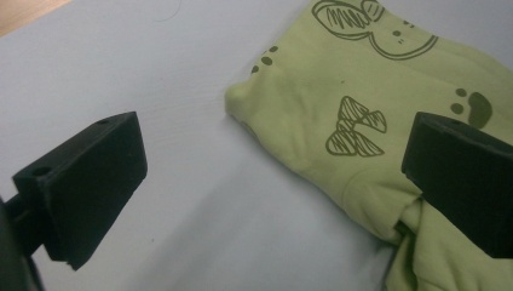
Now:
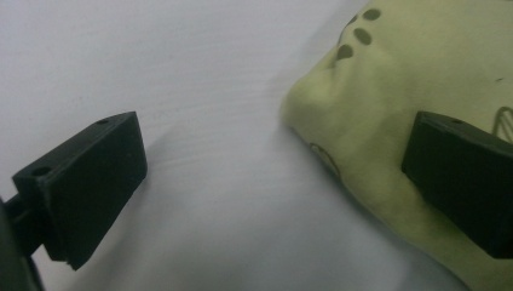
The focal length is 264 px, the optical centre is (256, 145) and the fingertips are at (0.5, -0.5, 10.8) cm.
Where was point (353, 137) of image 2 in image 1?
[262, 115]
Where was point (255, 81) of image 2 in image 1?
[212, 91]
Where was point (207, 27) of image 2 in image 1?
[183, 60]
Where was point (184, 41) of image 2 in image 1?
[169, 69]
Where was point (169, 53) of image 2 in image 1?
[160, 77]
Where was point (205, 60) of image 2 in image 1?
[181, 79]
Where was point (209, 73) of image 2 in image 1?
[184, 87]
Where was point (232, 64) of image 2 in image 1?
[198, 81]
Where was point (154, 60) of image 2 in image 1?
[150, 80]
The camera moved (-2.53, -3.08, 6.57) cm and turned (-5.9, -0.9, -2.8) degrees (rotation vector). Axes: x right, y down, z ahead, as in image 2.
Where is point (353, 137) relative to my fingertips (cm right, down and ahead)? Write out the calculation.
In image 1: (262, 115)
Lens distortion: small
With the camera's turn undone = (262, 115) rotated by (5.9, 0.9, 2.8) degrees = (268, 87)
Disparity in x = 268 - 353 = -85 px
Pixels from centre = 268 - 256 = 12 px
Depth = (focal length * move right - pixels from centre * move ahead) / disparity = (264 * (-2.53) - 12 * 6.57) / (-85) = (-667.92 - 78.84) / (-85) = -746.76 / (-85) = 8.8 cm
Right of the camera = (x - centre x) * depth / focal length = (353 - 256) * 8.8 / 264 = 3.2 cm
Down from the camera = (y - centre y) * depth / focal length = (137 - 145) * 8.8 / 264 = -0.3 cm
Offset = (right, down, depth) - fingertips = (3.2, -0.3, 8.8) - (0.5, -0.5, 10.8) = (2.7, 0.2, -2.0) cm
Would the fingertips close on that exact spot? maybe
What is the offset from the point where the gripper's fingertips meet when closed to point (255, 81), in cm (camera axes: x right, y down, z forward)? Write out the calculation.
In image 1: (212, 91)
Lens distortion: small
With the camera's turn undone = (212, 91) rotated by (5.9, 0.9, 2.8) degrees = (219, 60)
Disparity in x = 219 - 255 = -36 px
Pixels from centre = 219 - 256 = -37 px
Depth = (focal length * move right - pixels from centre * move ahead) / disparity = (264 * (-2.53) - (-37) * 6.57) / (-36) = (-667.92 - (-243.09)) / (-36) = -424.83 / (-36) = 11.8 cm
Right of the camera = (x - centre x) * depth / focal length = (255 - 256) * 11.8 / 264 = 0.0 cm
Down from the camera = (y - centre y) * depth / focal length = (81 - 145) * 11.8 / 264 = -2.9 cm
Offset = (right, down, depth) - fingertips = (0.0, -2.9, 11.8) - (0.5, -0.5, 10.8) = (-0.5, -2.4, 1.0) cm
Would the fingertips close on that exact spot? no
